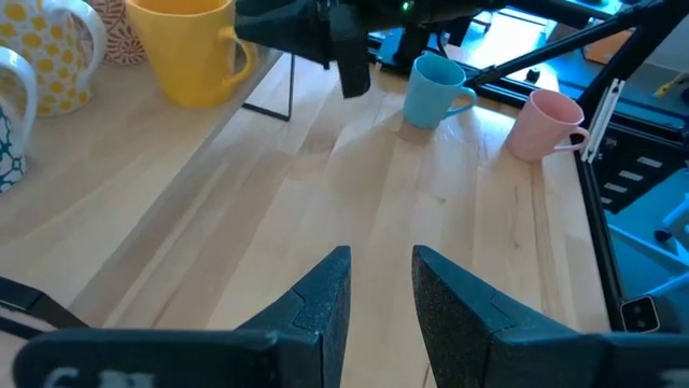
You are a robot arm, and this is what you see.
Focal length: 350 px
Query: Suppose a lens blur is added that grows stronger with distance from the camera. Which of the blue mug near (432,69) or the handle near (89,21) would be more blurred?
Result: The blue mug
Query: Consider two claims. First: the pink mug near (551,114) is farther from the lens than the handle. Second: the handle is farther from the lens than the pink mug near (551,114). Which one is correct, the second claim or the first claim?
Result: The first claim
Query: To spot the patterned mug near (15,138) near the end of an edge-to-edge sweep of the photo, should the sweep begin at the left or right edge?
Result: Right
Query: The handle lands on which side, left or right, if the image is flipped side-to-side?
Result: Right
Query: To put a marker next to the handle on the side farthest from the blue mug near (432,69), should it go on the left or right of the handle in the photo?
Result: Left
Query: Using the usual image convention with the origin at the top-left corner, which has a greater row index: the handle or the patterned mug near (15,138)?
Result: The patterned mug
